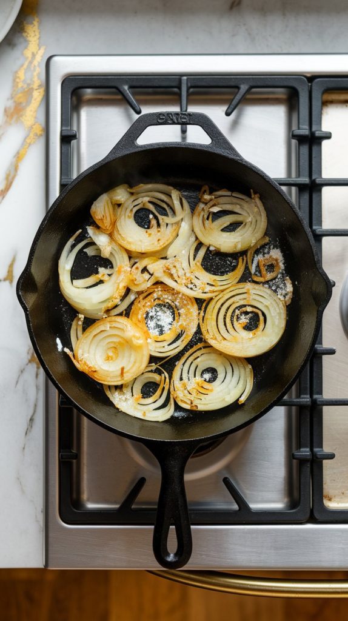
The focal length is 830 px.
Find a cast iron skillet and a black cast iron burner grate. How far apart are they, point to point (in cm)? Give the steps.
Cast iron skillet: pixel (60, 314), depth ≈ 85.7 cm
Black cast iron burner grate: pixel (310, 373), depth ≈ 83.9 cm
Gap across the image ≈ 26.0 cm
Depth gap = 85.7 - 83.9 = 1.8 cm
Distance = √(gap across the image² + depth gap²) = √(26.0² + 1.8²) = 26.1 cm
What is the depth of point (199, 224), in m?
0.85
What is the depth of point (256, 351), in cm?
83.8
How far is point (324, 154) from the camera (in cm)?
87.1
